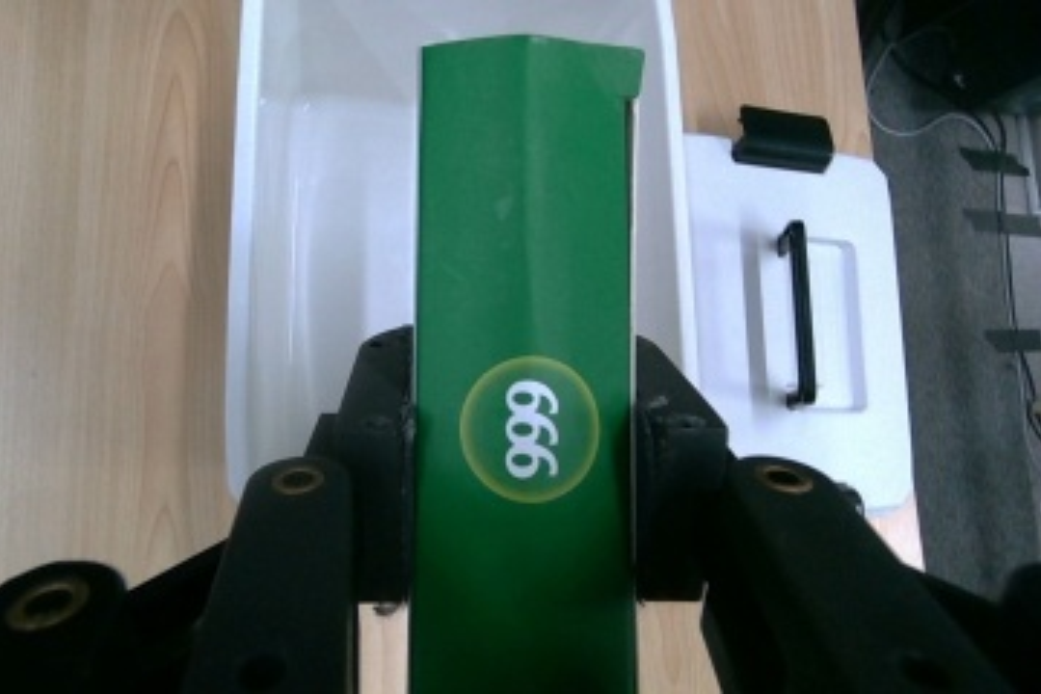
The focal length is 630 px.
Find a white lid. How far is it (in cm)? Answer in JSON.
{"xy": [840, 360], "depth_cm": 37.6}
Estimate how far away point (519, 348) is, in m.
0.082
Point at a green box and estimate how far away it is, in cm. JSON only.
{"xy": [524, 360], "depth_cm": 8.2}
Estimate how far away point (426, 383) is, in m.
0.083
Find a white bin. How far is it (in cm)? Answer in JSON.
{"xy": [319, 186], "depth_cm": 35.3}
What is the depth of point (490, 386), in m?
0.082
